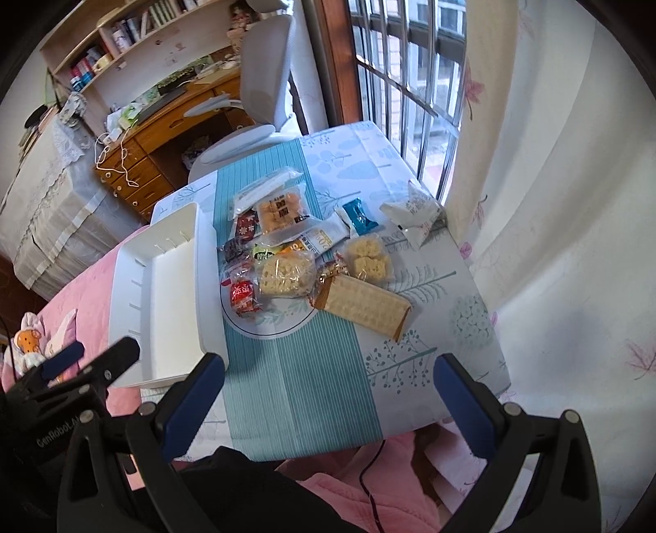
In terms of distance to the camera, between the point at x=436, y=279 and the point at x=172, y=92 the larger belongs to the point at x=172, y=92.
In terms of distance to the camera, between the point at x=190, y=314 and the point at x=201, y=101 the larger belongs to the point at x=201, y=101.
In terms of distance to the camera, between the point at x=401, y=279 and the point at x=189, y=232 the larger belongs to the point at x=189, y=232.
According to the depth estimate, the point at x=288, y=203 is 397 mm from the camera.
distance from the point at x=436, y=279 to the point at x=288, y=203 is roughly 270 mm
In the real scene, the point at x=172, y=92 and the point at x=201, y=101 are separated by 340 mm, point to point.
